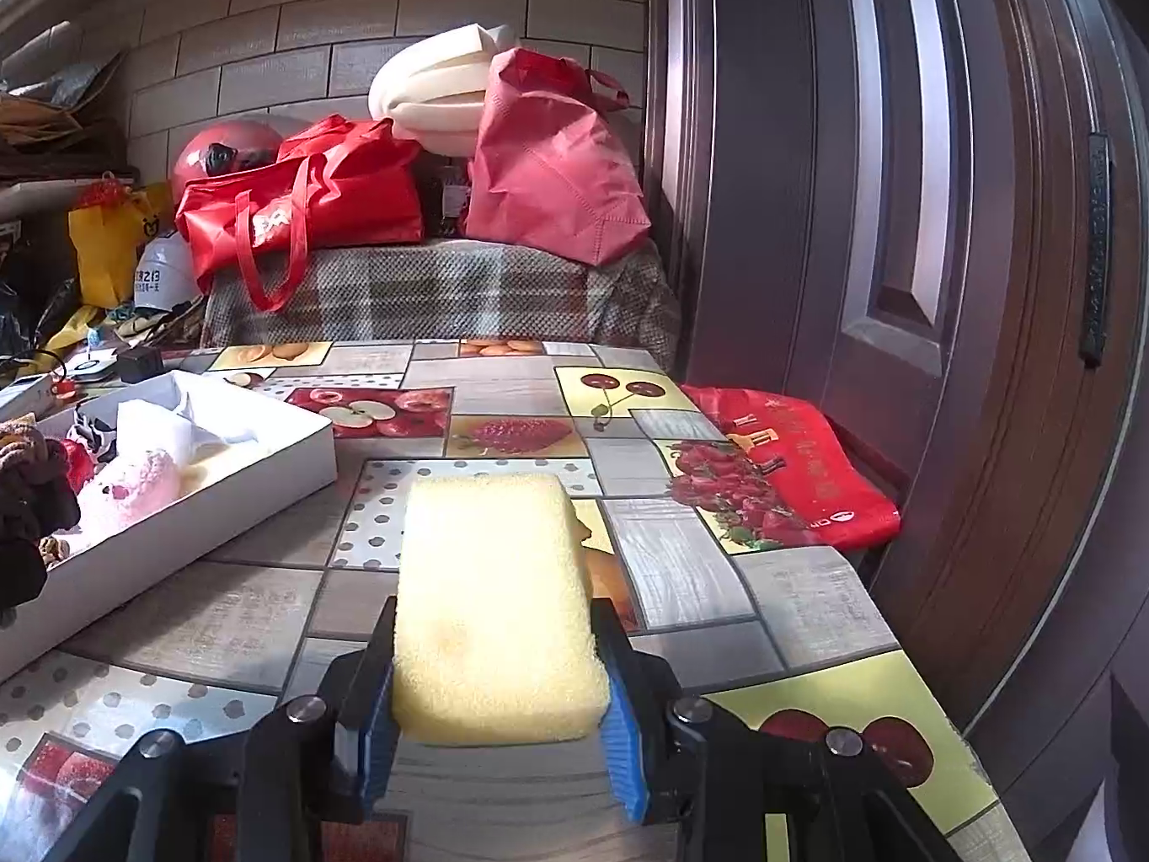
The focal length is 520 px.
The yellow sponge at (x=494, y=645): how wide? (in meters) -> around 0.038m
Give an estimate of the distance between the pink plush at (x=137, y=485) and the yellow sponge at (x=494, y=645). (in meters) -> around 0.243m
